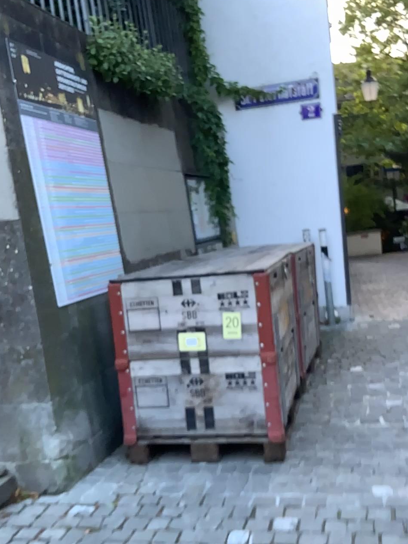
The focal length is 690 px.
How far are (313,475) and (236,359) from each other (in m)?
0.65

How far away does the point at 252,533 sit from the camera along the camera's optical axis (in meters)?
2.62

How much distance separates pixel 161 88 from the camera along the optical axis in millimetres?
5056

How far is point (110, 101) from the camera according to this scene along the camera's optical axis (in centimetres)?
468

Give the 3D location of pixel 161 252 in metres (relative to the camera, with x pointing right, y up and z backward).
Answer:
(-0.30, 0.13, -4.91)

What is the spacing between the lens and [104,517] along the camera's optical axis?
288 cm

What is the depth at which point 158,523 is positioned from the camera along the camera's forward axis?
2775 millimetres

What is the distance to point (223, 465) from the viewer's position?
337 centimetres

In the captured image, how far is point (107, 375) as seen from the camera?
3620 millimetres

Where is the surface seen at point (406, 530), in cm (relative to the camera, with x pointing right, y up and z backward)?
(76, -97, -252)

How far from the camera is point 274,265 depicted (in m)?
3.52

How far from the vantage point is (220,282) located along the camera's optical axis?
11.0 feet

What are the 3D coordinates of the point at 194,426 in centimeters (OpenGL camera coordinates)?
(-5, -78, -341)

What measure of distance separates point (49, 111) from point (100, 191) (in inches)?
23.1

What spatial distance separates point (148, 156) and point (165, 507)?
9.03 feet

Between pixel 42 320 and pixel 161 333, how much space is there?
0.58 meters
